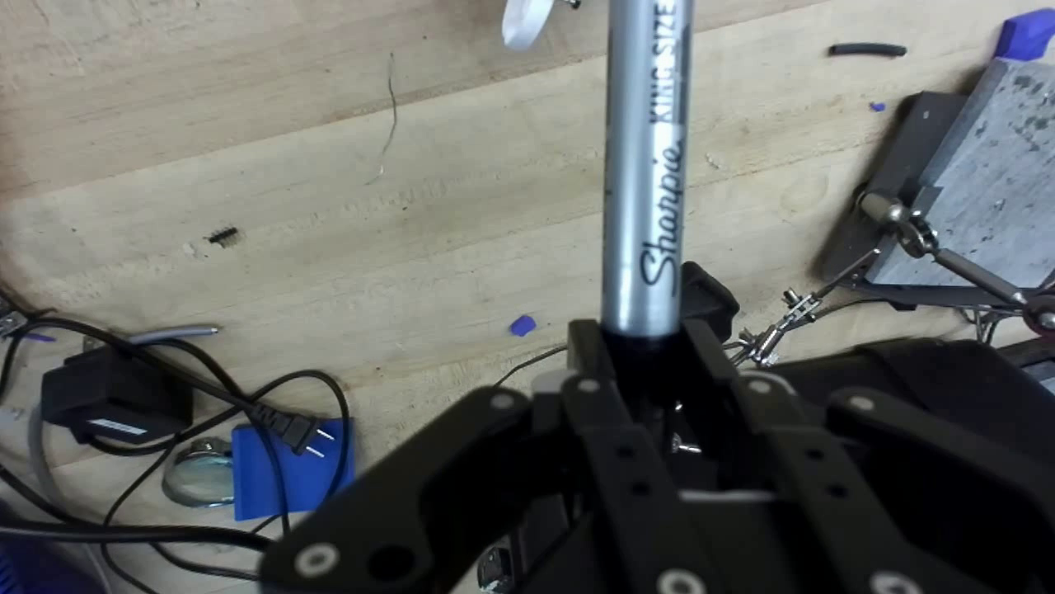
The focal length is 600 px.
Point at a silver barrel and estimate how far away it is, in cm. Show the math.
Pixel: (635, 248)
Endpoints: (605, 166), (685, 169)
Span in the image = √((685 − 605)² + (169 − 166)²) = 80 px
Physical span ≈ 2.0 cm
Depth = focal length × physical span ÷ span in the image = 600 × 2.0 ÷ 80 = 15.0 cm
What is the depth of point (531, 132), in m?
0.326
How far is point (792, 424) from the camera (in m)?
0.111
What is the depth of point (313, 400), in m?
0.419
